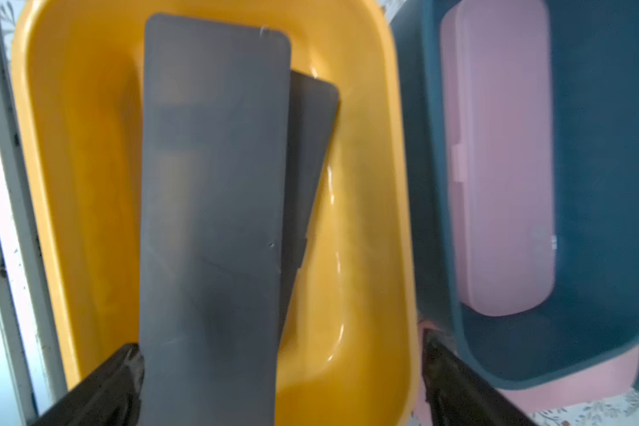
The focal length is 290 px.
> what's the side-to-side gap from the fingers to the pink case at 496,26
A) left 146 mm
B) right 146 mm
B
> Forward gap along the tool axis between gripper tips and the pink case at 496,26?
A) 356 mm
B) 167 mm
C) 37 mm
D) 79 mm
B
